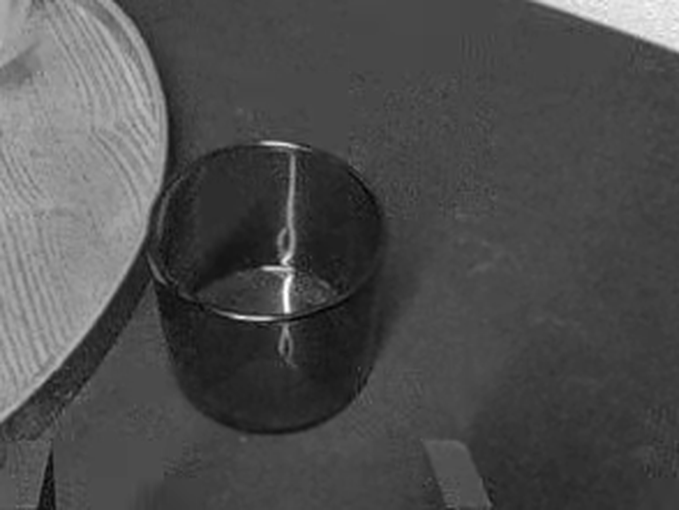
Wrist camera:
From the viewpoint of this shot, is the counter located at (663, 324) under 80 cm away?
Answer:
yes
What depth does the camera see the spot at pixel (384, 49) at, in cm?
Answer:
39.0
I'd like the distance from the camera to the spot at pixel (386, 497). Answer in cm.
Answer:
26.1
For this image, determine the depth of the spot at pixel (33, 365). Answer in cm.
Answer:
27.9
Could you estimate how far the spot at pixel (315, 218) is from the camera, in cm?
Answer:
28.6
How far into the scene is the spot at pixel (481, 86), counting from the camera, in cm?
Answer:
37.5
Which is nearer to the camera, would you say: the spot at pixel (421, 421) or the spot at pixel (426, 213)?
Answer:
spot at pixel (421, 421)
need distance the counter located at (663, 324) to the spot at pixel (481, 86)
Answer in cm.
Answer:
12.3
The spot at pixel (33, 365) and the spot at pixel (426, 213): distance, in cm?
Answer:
14.5
